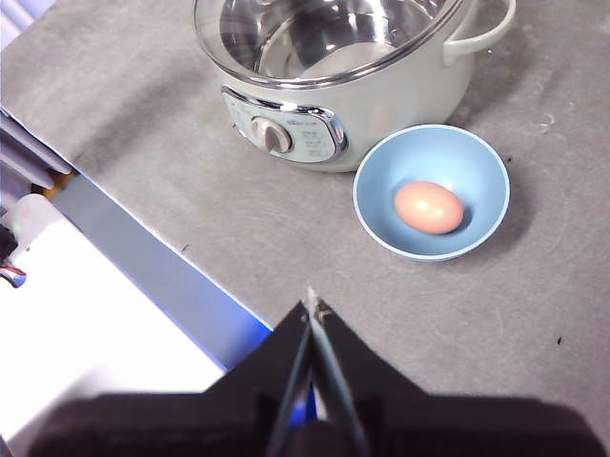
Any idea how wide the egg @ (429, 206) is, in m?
roughly 0.058 metres
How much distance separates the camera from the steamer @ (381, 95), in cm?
Around 33.0 centimetres.
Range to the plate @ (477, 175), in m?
Roughly 0.367 metres.
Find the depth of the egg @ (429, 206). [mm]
I'd say 355 millimetres.
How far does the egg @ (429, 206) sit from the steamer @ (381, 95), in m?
0.098 metres or so.
